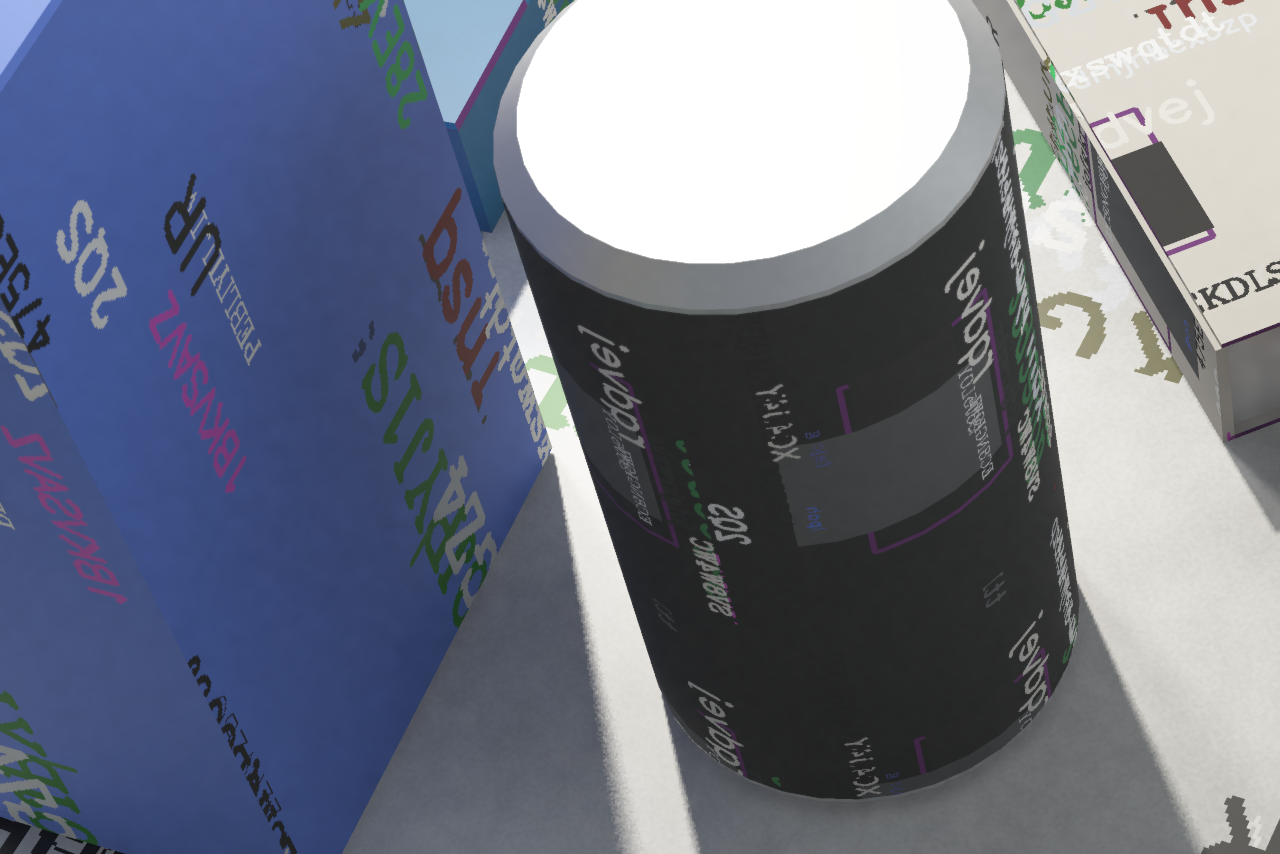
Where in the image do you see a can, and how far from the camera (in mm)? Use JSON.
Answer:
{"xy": [803, 372], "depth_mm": 422}

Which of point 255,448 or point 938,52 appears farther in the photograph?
point 255,448

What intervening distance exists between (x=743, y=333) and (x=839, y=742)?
93mm

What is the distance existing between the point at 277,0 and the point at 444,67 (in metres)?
0.134

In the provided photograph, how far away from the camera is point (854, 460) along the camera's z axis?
437 mm

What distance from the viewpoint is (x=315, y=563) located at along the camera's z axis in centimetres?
48.7

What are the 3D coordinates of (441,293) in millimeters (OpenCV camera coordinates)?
(-30, -20, 506)

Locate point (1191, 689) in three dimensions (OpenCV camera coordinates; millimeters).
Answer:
(82, 39, 506)

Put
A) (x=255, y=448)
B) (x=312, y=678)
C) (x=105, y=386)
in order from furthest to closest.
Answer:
(x=312, y=678) → (x=255, y=448) → (x=105, y=386)

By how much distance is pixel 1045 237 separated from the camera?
0.565m

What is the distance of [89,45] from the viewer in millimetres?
405

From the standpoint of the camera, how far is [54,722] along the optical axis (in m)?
0.492

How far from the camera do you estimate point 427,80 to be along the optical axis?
488 millimetres

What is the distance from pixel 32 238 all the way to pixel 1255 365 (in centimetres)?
20.7

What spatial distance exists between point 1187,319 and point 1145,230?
1.7 centimetres

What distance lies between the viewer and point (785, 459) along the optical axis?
0.435 meters

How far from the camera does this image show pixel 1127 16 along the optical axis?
22.03 inches

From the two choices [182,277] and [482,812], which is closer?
[182,277]
